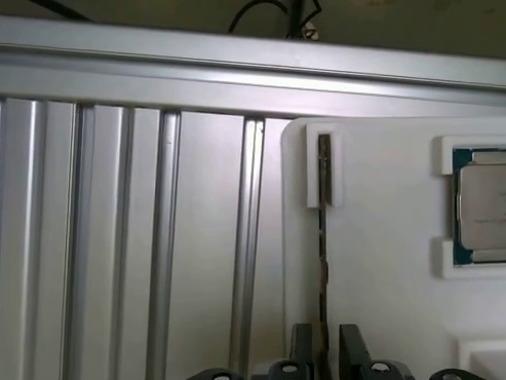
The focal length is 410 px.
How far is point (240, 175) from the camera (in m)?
0.196
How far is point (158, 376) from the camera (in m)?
0.196
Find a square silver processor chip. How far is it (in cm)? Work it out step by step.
Position in the image: (504, 200)
Endpoints: (504, 164), (504, 256)
Size in the image = 256 - 164 = 92 px
True size ≈ 4.1 cm
Distance = focal length · true size / size in the image = 410 · 4.1 / 92 = 18.3 cm
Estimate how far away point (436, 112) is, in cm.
19.7
